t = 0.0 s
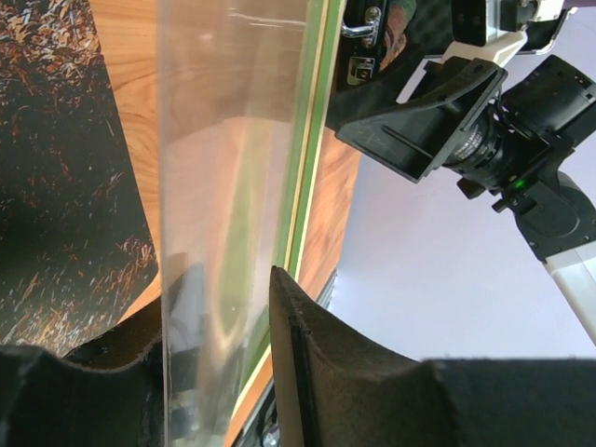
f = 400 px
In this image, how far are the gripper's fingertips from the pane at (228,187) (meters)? 0.111
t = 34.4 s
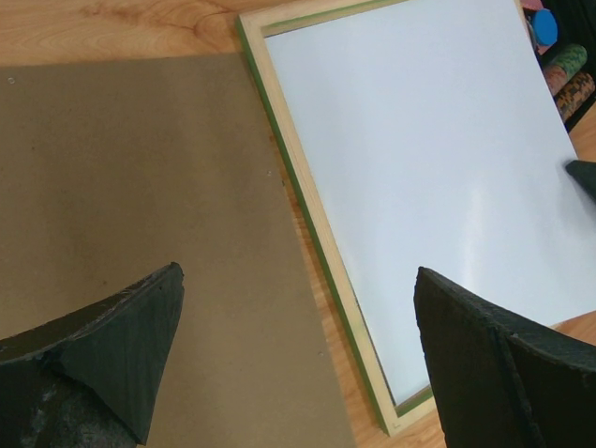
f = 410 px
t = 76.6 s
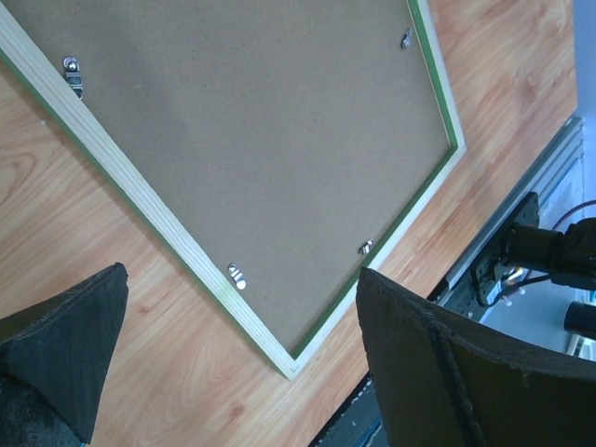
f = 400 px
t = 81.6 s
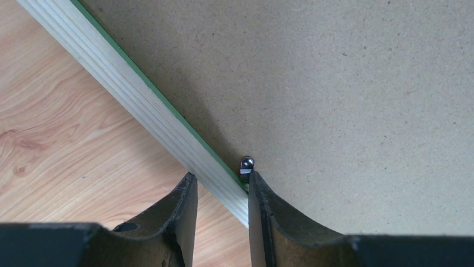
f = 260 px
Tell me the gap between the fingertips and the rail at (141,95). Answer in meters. 0.064
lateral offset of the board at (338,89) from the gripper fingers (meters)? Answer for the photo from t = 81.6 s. right 0.058
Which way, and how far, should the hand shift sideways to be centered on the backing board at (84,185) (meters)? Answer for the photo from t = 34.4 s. left 0.161
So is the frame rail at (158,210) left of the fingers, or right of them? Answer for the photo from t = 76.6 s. left
